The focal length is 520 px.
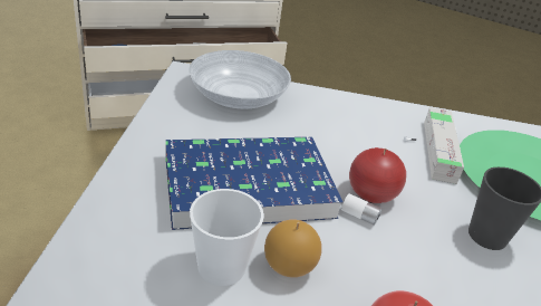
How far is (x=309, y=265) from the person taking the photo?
0.594m

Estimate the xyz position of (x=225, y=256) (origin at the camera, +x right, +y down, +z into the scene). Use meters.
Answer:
(-0.048, 0.112, 0.561)

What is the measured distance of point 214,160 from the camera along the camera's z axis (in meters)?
0.741

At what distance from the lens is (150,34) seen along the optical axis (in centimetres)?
193.0

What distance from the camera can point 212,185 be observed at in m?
0.694

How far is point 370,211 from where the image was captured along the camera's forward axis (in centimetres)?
70.3

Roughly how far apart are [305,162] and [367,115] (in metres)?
0.250

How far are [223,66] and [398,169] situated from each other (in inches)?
17.00

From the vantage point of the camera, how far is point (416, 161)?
85.6cm

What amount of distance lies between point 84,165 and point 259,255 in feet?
4.553

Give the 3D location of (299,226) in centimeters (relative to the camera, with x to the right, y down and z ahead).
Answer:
(3.4, 8.6, 60.5)

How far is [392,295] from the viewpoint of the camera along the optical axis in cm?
53.0

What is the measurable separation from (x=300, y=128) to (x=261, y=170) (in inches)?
7.24

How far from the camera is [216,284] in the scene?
0.599 metres

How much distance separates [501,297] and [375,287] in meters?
0.161

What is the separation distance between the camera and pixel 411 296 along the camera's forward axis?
526 mm

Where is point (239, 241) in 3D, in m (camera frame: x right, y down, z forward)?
(-0.033, 0.094, 0.547)
